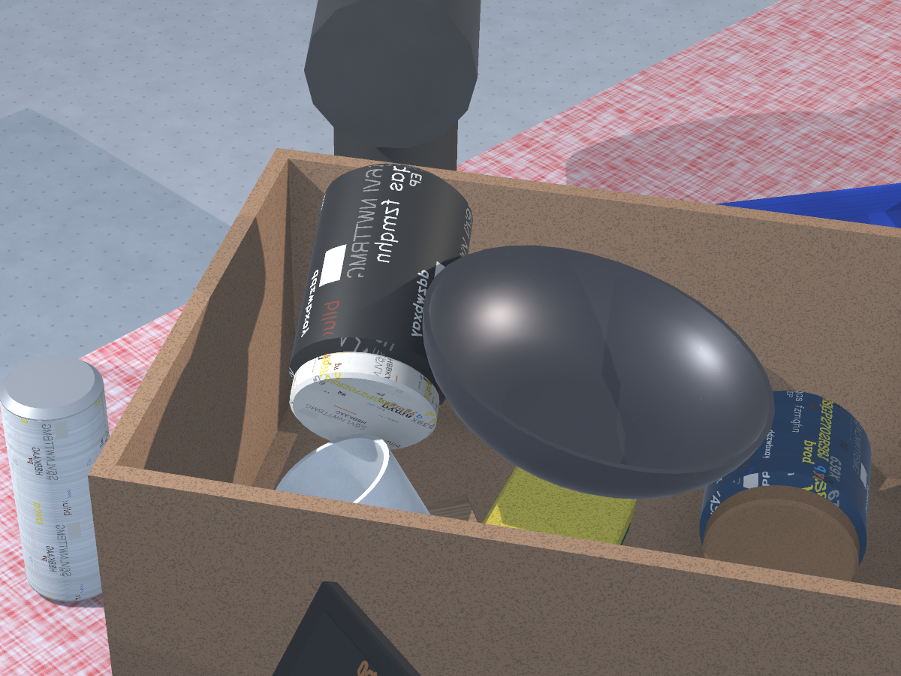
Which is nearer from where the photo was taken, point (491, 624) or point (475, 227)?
point (491, 624)

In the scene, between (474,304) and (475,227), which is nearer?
(474,304)

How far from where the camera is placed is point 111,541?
34.40 inches

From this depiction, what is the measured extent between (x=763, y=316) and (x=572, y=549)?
303 mm

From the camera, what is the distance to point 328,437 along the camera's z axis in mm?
970

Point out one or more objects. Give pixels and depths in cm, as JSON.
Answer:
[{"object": "bowl", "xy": [593, 372], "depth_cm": 99.1}]

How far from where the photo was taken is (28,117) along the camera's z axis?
3.094 m

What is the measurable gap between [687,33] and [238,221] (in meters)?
2.467

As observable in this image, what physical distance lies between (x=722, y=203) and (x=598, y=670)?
21.47 inches

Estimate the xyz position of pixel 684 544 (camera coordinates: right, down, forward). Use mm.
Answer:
(133, 117, 1070)

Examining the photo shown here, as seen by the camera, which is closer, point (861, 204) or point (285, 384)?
point (285, 384)

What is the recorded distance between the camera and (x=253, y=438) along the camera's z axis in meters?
1.092

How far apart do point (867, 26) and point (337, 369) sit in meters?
0.848

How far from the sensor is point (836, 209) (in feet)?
4.426

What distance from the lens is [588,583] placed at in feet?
2.707

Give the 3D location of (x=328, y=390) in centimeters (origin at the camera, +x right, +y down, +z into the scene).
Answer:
(-6.0, 2.6, 92.9)

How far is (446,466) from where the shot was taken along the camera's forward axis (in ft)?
3.678

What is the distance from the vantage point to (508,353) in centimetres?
97.8
